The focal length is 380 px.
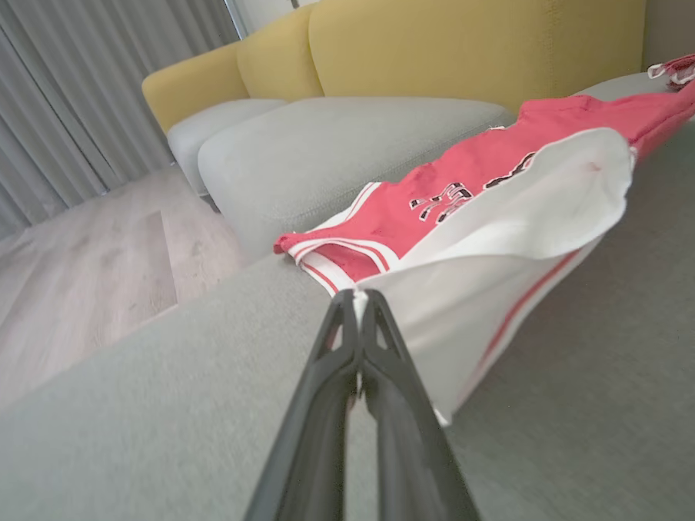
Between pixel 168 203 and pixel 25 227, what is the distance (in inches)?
66.45

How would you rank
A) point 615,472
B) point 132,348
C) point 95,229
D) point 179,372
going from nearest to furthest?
1. point 615,472
2. point 179,372
3. point 132,348
4. point 95,229

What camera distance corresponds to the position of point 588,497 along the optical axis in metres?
0.146

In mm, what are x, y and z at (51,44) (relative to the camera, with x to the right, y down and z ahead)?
(-2106, -1536, 2642)

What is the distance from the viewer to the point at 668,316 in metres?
0.196

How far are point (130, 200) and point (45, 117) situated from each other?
1036 mm

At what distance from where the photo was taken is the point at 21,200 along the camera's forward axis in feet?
9.430

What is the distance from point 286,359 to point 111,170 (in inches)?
136.74

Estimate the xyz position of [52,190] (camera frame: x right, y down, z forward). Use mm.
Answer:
(-2314, -554, 2943)

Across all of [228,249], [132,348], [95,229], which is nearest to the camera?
[132,348]

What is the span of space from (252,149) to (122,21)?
2744 millimetres

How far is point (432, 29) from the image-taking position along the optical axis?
2.887 ft

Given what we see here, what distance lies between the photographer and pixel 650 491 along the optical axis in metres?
0.141

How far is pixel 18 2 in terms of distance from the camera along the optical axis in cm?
248.2

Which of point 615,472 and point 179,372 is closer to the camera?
point 615,472

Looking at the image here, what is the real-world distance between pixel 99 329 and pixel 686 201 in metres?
1.426

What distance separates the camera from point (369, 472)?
17.7cm

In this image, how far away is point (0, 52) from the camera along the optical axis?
8.303 feet

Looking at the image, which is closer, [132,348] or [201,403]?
[201,403]

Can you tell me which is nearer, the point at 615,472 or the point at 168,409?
the point at 615,472

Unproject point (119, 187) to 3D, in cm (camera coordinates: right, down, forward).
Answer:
(-183.9, -59.4, 305.1)

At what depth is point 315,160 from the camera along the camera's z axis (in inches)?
28.04

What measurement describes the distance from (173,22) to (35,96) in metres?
1.141
